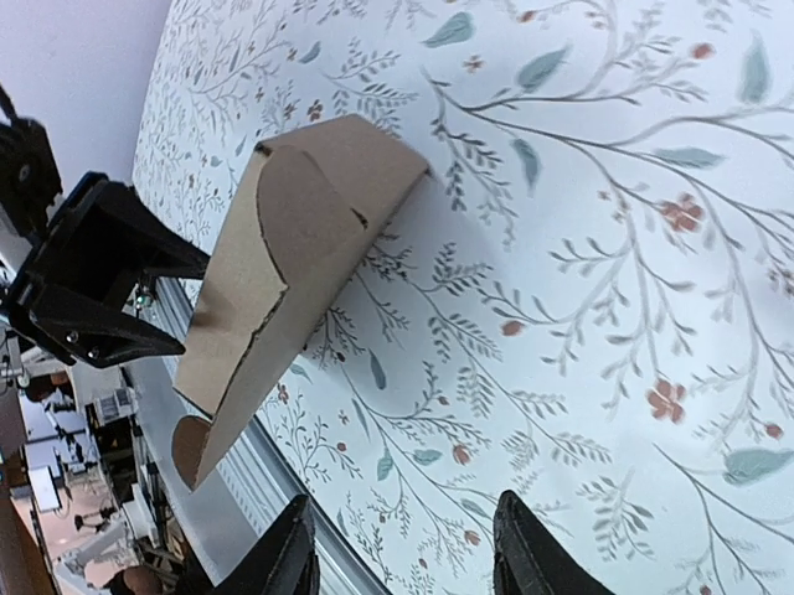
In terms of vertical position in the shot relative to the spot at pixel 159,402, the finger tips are further down.
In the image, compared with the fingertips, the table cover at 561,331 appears higher.
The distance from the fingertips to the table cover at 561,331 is 0.12 metres.
